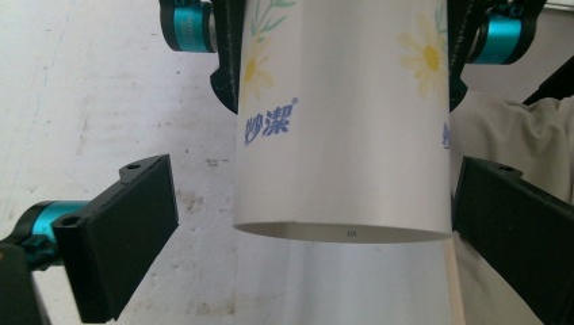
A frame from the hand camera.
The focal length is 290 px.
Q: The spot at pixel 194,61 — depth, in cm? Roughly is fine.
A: Approx. 24 cm.
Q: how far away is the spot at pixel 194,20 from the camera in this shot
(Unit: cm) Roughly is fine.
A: Approx. 9 cm.
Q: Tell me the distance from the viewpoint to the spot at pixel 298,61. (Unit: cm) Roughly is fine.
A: Approx. 6 cm.
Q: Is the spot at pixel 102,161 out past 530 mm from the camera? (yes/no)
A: No.
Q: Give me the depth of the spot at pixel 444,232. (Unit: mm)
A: Approx. 60 mm.
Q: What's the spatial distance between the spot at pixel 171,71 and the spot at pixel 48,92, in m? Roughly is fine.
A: Approx. 0.10 m.
